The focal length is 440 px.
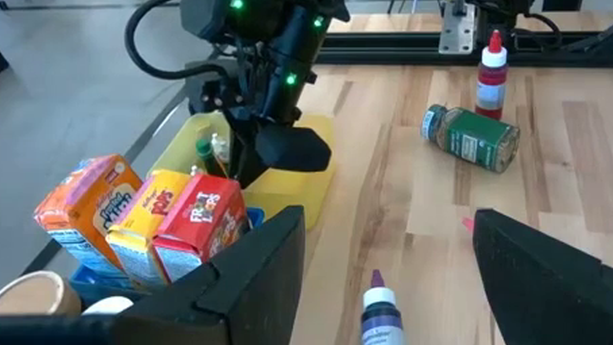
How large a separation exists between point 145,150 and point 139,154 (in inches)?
1.34

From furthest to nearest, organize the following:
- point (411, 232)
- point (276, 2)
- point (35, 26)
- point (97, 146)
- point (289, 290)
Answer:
point (35, 26), point (97, 146), point (411, 232), point (276, 2), point (289, 290)

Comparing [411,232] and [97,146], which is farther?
[97,146]

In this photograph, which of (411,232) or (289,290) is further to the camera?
(411,232)

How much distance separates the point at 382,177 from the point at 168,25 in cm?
304.3

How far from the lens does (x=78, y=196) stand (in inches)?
15.72

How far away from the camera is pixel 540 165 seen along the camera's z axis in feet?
1.683

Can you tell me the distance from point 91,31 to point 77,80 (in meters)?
0.760

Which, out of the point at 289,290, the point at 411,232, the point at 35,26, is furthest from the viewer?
the point at 35,26

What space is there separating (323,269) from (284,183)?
0.135 meters

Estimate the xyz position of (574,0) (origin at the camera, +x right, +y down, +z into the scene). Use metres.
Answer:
(0.516, -0.330, 0.772)

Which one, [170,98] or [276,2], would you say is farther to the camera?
[170,98]

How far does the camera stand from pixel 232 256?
0.080 metres

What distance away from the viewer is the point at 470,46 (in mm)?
621

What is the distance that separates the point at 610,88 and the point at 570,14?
0.628ft

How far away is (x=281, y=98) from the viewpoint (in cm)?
40.5

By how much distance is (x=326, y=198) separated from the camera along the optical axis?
542 millimetres

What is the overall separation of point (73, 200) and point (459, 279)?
36.3 cm

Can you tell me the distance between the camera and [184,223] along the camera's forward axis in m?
0.354

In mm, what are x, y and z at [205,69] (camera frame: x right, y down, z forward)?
(-93, -96, 414)

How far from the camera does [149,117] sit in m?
2.368

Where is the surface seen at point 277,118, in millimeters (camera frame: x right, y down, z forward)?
(-26, -52, 416)

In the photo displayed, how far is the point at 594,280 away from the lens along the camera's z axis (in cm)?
6.5
